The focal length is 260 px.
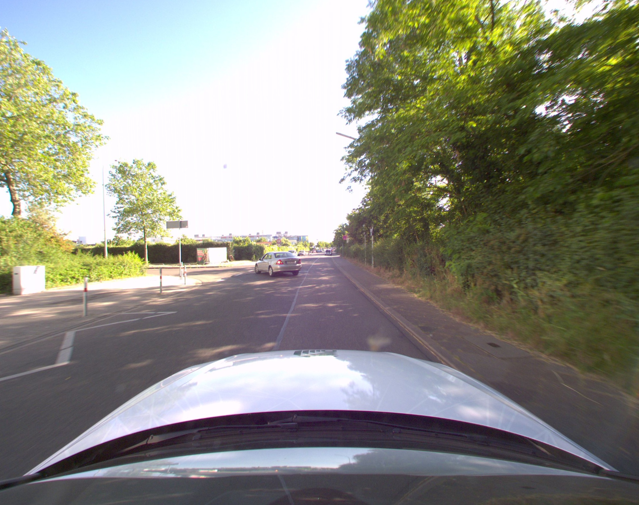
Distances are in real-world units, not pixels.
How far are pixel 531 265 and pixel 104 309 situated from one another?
32.3ft

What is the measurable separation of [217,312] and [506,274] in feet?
20.4

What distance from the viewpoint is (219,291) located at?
31.5 ft

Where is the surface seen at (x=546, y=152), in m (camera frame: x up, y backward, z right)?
(1.52, -4.13, 3.47)

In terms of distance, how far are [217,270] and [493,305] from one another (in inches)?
732

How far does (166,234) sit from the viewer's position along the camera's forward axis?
27.8 meters

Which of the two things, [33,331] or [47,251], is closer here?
[33,331]

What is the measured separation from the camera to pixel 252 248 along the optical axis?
3697cm

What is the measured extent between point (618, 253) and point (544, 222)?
116cm

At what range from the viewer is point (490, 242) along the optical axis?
5.18 metres

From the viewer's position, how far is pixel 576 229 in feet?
12.9

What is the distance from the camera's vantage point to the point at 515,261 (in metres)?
4.72

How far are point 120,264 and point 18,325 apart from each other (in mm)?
11134

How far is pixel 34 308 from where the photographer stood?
715 centimetres

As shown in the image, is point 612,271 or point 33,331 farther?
point 33,331

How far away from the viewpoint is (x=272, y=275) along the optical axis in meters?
14.8

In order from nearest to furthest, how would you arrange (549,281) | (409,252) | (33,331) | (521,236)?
(549,281) < (521,236) < (33,331) < (409,252)

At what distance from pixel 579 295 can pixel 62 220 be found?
24634 millimetres

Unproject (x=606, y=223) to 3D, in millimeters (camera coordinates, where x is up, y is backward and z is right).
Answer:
(366, -3431, 3611)

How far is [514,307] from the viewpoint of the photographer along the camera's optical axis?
15.9 feet

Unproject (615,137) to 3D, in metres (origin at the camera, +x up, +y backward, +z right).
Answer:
(1.46, -3.50, 3.81)

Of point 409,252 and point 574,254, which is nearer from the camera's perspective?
point 574,254

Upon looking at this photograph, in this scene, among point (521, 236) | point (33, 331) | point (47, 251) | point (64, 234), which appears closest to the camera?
point (521, 236)
